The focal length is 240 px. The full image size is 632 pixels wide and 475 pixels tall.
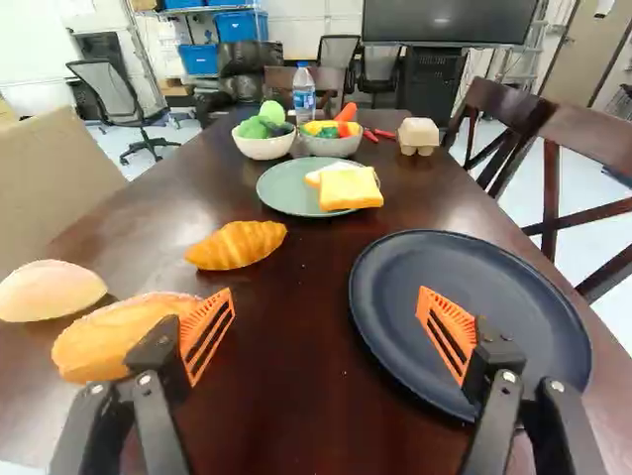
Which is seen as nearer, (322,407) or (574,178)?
(322,407)

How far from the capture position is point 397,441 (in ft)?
0.581

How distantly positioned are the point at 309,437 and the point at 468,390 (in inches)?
5.33

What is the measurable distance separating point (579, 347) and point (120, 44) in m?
5.127

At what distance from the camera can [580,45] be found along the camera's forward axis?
112.84 inches

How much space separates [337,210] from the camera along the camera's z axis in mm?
436

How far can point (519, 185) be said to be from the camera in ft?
6.440

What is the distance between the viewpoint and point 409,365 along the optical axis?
0.213m

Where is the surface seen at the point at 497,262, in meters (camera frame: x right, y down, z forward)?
(0.255, 0.034, 0.319)

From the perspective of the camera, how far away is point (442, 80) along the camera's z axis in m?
2.746

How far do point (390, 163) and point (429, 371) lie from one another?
20.67 inches

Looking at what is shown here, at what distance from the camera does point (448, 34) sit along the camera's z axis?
258.1cm

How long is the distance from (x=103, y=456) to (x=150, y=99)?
16.287 feet

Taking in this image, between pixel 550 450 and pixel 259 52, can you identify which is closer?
pixel 550 450

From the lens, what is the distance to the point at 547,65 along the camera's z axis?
10.088ft

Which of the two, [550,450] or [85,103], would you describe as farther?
[85,103]

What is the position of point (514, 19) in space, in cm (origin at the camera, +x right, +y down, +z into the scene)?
(201.1, -221.2, 230.6)
